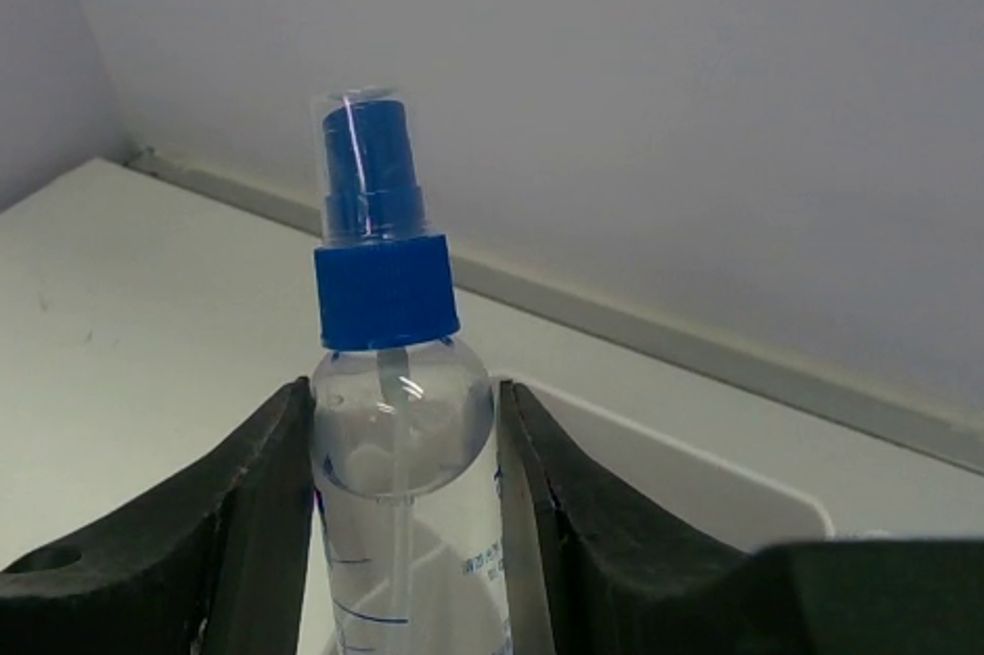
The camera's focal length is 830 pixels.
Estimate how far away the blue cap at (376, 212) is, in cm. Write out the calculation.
Real size ≈ 4.0 cm
Endpoints: (362, 93), (392, 346)
Apparent size = √((392 - 362)² + (346 - 93)²) = 255 px
Distance = focal length × real size / apparent size = 830 × 4.0 / 255 = 13.0 cm
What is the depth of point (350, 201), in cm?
13.0
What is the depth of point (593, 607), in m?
0.06
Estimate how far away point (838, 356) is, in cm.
39.6
